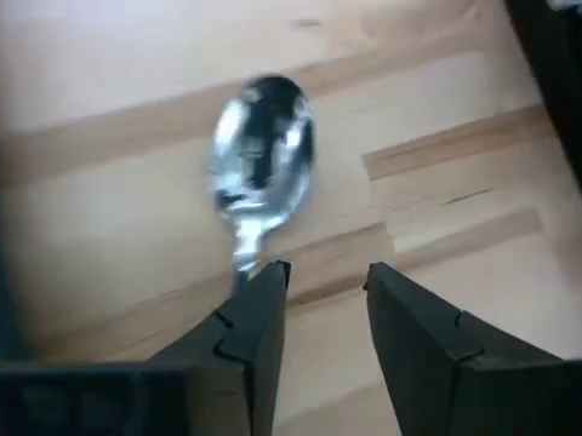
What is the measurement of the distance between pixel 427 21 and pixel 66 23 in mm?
144

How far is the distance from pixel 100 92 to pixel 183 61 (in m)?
0.033

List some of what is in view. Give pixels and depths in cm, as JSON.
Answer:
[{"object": "spoon", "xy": [263, 153], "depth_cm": 14.2}]

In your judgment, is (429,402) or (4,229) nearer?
(429,402)

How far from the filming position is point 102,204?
14.1 cm

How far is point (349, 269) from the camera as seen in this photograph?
150 millimetres

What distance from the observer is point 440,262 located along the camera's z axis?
154 mm

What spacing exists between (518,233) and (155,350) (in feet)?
0.488

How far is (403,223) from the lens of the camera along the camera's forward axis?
15.5cm

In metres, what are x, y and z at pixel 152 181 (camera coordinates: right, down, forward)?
(-0.050, -0.013, 0.144)

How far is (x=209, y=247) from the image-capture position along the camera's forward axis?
144mm

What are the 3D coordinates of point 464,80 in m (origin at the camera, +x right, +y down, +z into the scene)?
(0.075, -0.059, 0.167)

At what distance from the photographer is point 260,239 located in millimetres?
144

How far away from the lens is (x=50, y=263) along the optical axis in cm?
13.5

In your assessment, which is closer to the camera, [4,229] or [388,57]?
[4,229]

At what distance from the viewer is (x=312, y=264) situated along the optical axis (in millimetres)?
149

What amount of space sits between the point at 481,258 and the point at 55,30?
0.608 feet

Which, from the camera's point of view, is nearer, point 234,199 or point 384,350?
point 384,350
